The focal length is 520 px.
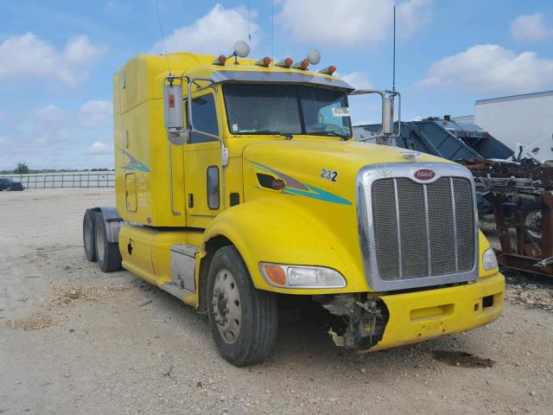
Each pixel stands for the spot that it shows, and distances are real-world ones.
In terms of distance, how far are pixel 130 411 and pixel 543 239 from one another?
557 cm

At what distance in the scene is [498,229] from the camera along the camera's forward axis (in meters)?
7.62

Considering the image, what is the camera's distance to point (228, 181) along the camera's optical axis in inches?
213

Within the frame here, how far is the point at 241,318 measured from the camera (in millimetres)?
4340

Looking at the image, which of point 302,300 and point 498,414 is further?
point 302,300

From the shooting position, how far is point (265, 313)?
4246 millimetres

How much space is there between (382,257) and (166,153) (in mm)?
3527

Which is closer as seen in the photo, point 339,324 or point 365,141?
point 339,324

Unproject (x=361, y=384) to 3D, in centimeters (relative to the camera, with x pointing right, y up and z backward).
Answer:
(68, -142, -415)

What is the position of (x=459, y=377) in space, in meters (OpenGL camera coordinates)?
(1.49, -1.39, -4.22)

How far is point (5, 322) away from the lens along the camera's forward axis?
5.90 metres

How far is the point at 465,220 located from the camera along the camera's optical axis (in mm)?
4355

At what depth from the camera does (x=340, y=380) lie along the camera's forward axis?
4219 millimetres

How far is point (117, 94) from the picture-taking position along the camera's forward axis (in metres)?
8.00

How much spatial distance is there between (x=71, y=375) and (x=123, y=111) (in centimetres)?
448

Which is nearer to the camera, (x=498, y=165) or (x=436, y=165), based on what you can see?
(x=436, y=165)

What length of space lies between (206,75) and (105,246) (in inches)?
162

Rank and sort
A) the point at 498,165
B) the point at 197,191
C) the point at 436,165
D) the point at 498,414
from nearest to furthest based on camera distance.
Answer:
1. the point at 498,414
2. the point at 436,165
3. the point at 197,191
4. the point at 498,165

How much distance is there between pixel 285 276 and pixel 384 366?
54.5 inches

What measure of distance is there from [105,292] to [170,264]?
172 cm

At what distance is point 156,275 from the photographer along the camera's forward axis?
6.44 metres

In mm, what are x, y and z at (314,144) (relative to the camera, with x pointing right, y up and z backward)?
(373, 608, -5020)

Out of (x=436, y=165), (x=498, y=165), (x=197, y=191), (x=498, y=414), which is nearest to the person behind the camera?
(x=498, y=414)
